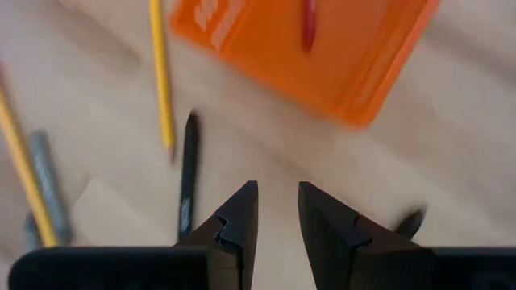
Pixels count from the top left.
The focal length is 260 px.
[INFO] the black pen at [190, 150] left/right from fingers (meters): 0.057 to the left
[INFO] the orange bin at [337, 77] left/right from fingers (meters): 0.044 to the right
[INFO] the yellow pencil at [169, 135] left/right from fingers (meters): 0.073 to the left
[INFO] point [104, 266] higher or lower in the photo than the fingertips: lower
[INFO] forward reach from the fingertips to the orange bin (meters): 0.088
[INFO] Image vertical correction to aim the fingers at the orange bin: up
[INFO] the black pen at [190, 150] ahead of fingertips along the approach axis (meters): 0.075
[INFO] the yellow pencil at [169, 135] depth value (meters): 0.187
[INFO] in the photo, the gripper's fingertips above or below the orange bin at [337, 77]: below
